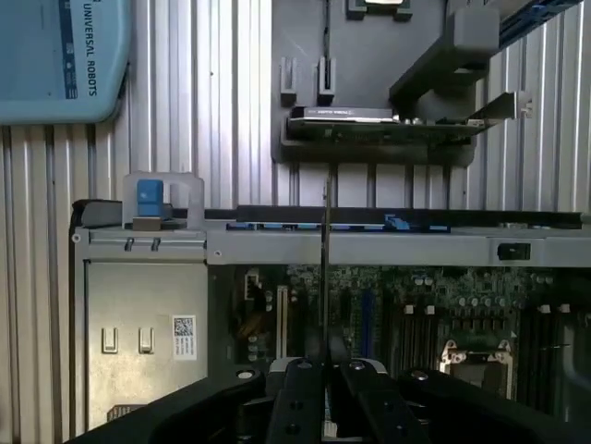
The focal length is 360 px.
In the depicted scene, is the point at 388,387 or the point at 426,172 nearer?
the point at 388,387

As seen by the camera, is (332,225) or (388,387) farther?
(332,225)

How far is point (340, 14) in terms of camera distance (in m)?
0.356

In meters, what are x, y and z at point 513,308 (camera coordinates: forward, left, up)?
(0.363, -0.221, -0.083)

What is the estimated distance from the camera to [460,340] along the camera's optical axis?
36.1cm

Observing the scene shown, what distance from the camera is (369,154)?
0.366 m

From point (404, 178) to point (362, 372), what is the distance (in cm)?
29.7

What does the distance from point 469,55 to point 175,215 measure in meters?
0.275

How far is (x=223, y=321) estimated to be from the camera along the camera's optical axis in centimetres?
26.4

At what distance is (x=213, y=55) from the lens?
1.167 feet

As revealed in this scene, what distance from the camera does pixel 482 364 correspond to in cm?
36.2

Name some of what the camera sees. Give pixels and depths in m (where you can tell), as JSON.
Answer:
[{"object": "expansion card", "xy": [388, 129], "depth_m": 0.300}, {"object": "ram", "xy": [325, 240]}]

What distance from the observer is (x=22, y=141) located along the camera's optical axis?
0.348 metres

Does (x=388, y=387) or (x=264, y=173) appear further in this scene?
(x=264, y=173)

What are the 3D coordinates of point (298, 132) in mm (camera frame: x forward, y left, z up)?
(315, -3, 81)

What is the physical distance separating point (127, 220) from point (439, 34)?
1.121 ft

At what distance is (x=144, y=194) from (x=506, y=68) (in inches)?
14.97

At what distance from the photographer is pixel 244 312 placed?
347 millimetres
